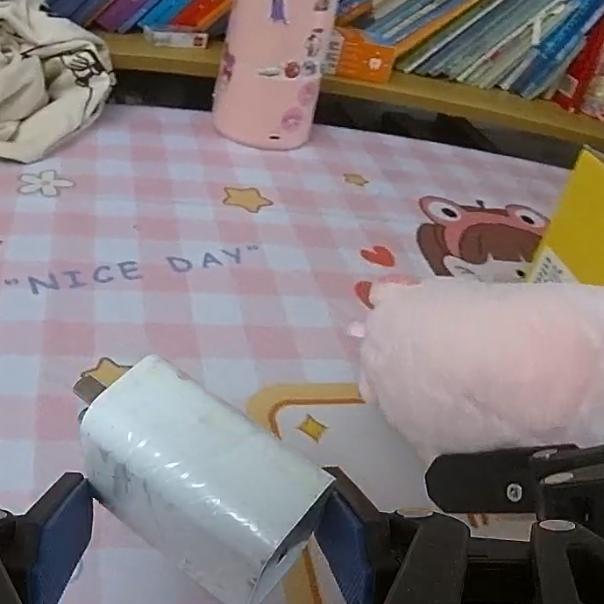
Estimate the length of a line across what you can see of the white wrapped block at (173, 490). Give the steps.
Physical span ≈ 3.5 cm
Endpoints: (141, 537), (232, 406)
Span in pixels = √((232 - 141)² + (537 - 406)²) = 160 px
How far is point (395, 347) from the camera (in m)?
0.208
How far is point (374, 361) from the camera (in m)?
0.214
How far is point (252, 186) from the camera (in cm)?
48.0
